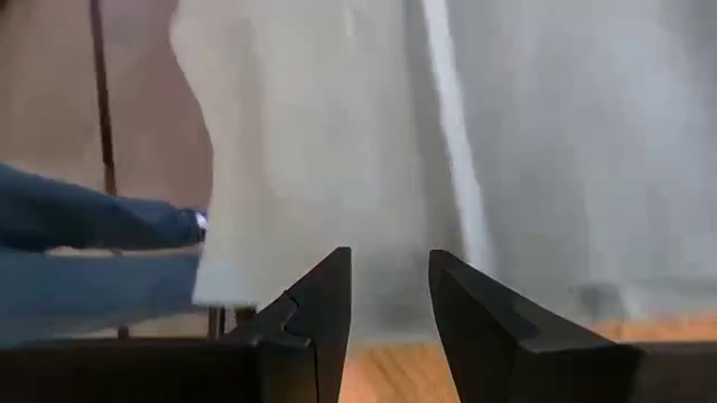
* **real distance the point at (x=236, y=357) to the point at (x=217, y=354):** 0.2 cm
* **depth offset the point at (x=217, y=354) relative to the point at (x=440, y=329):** -5.9 cm
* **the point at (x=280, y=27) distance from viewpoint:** 14.9 cm
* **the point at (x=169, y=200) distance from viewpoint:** 118.0 cm
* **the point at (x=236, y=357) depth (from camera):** 3.3 cm
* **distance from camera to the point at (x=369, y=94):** 13.2 cm
